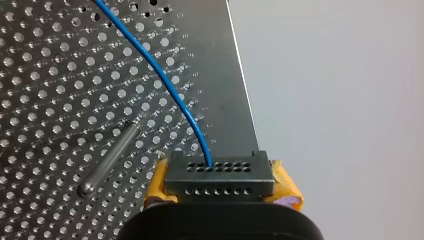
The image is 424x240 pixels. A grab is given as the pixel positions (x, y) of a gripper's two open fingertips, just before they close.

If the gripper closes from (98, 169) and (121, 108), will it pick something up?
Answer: No

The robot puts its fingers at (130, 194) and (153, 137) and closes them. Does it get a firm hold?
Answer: No

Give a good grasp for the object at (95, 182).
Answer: [[80, 156], [120, 181]]

